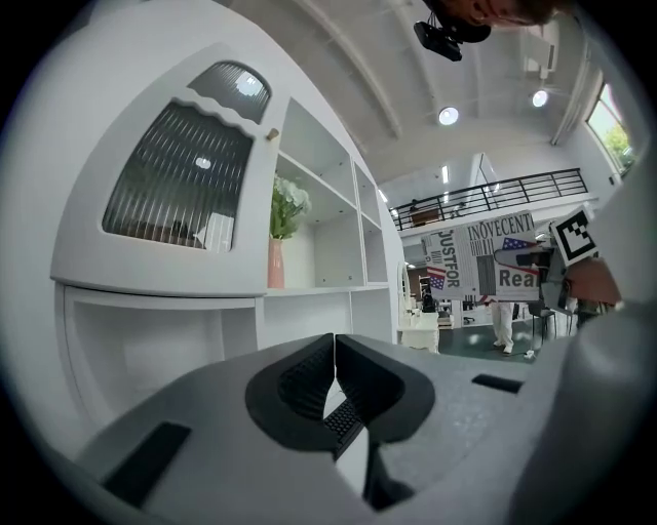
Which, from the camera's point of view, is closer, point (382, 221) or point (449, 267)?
point (449, 267)

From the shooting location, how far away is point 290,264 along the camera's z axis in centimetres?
58.2

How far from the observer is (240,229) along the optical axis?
213 millimetres

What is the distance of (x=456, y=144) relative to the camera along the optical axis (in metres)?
3.27

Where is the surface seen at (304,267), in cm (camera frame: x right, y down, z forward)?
(-11.3, 2.7, 64.2)

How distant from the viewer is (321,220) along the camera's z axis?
680mm

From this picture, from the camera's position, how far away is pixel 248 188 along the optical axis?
0.23 metres

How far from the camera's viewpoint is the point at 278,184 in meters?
0.33

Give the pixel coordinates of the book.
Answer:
(480,264)

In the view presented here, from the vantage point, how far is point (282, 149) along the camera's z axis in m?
0.58

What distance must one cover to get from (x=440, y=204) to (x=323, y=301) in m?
4.99

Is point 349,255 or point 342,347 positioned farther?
point 349,255

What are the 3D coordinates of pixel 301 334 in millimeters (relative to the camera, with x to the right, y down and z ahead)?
(-119, 295, 574)

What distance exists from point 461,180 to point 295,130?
619.9 centimetres

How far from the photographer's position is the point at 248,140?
235 millimetres

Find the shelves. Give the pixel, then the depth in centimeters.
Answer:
[318,256], 68.7 centimeters

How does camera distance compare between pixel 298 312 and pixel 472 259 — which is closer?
pixel 472 259

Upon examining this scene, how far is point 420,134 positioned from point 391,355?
19.205ft

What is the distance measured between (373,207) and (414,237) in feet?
12.75
